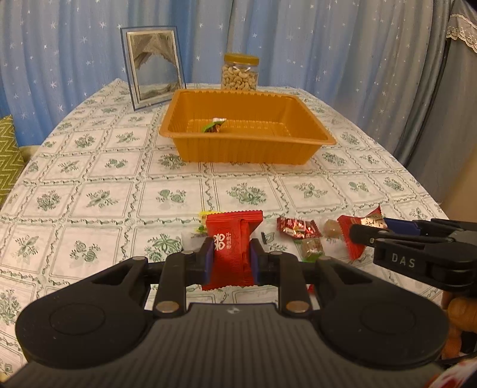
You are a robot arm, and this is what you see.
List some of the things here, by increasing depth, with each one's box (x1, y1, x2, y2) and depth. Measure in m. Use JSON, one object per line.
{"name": "red candy wrapper", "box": [337, 206, 387, 260], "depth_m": 0.201}
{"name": "red candy wrapper", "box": [277, 217, 321, 239], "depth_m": 0.242}
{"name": "yellow candy wrapper", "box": [196, 211, 219, 234], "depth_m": 0.247}
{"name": "green candy wrapper", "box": [201, 118, 226, 133], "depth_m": 0.394}
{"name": "orange plastic tray", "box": [159, 90, 336, 164], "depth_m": 0.463}
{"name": "silver picture frame", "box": [120, 26, 186, 111], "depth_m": 0.464}
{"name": "clear jar of cashews", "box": [221, 53, 259, 90], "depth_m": 0.505}

